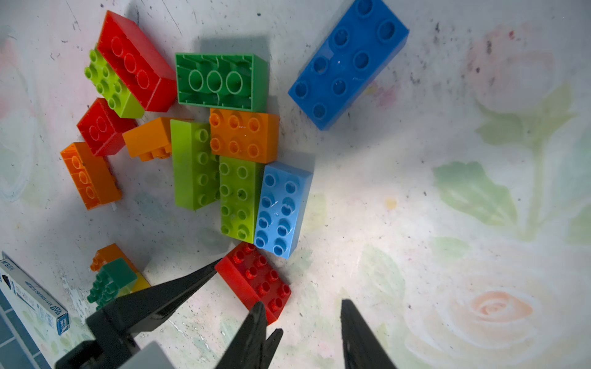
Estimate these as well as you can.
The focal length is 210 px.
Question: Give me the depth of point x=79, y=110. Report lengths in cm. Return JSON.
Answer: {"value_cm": 25.1}

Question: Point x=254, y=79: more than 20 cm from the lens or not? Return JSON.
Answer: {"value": false}

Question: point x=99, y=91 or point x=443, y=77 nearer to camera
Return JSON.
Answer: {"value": "point x=443, y=77"}

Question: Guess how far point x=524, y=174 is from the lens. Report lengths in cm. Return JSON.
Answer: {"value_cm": 11.7}

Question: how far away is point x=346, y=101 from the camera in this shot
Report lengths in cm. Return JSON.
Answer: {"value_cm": 12.3}

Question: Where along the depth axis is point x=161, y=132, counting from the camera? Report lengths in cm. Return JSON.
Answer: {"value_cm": 16.5}

